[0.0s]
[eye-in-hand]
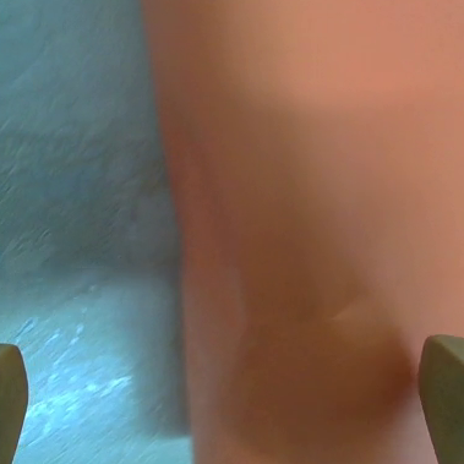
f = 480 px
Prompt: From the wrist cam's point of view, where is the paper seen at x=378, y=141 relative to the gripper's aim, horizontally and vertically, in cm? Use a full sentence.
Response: To center the paper seen at x=378, y=141 on the tool axis, the gripper moves 3.6 centimetres right and 3.4 centimetres up.

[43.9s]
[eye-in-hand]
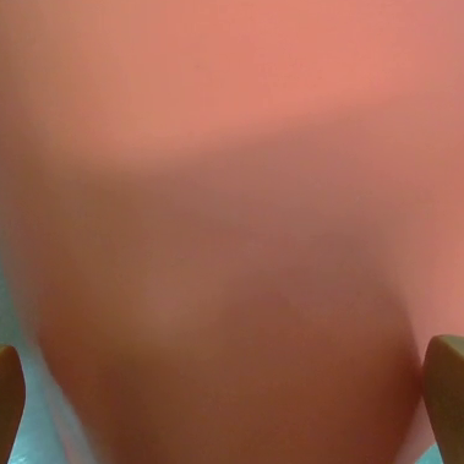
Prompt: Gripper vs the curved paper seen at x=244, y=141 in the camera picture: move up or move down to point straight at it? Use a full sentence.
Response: To be aimed dead at the curved paper seen at x=244, y=141, I should move in my camera view up.

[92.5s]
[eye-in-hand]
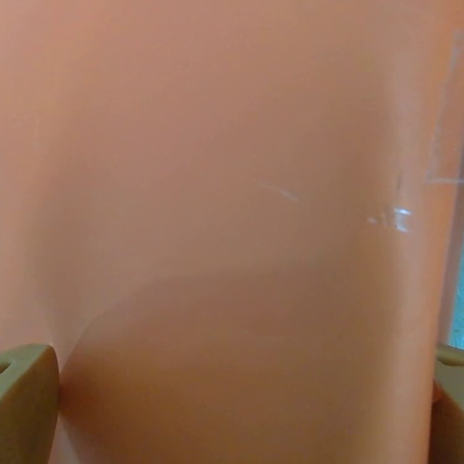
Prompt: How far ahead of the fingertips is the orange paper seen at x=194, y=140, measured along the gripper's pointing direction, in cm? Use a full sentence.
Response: The orange paper seen at x=194, y=140 lies ahead of the gripper tips, along the gripper axis, by 0.9 centimetres.

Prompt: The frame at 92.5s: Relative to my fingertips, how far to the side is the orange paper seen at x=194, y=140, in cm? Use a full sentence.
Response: The horizontal offset in the image from the tool tip to the orange paper seen at x=194, y=140 is 0.4 centimetres left.

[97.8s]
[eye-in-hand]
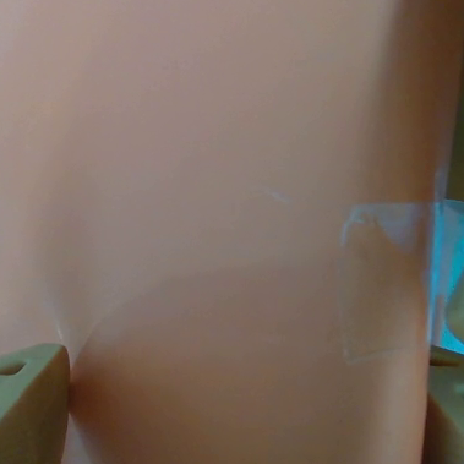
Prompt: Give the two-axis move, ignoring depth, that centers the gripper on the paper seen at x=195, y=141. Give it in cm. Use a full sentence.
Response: For a straight-on approach to the paper seen at x=195, y=141, shift the end effector 0.4 centimetres left and 4.2 centimetres up.

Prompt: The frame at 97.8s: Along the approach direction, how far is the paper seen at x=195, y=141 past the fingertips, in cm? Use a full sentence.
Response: The forward distance from the fingertips along the gripper's pointing direction to the paper seen at x=195, y=141 is 1.1 centimetres.

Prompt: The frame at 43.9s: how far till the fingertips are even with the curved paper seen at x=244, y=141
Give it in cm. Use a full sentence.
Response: The axial distance from the jaws to the curved paper seen at x=244, y=141 is 1.8 centimetres.

